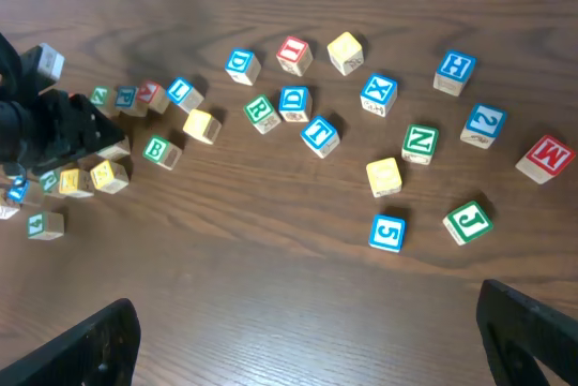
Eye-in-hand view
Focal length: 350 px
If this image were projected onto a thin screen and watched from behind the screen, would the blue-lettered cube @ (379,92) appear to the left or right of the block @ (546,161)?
right

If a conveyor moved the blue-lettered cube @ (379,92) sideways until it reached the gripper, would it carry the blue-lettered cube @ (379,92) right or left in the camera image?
left

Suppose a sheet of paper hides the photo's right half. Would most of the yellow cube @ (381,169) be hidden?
yes

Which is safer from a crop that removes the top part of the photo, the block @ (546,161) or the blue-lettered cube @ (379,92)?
the block

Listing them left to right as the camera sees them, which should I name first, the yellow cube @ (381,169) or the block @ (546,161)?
the yellow cube

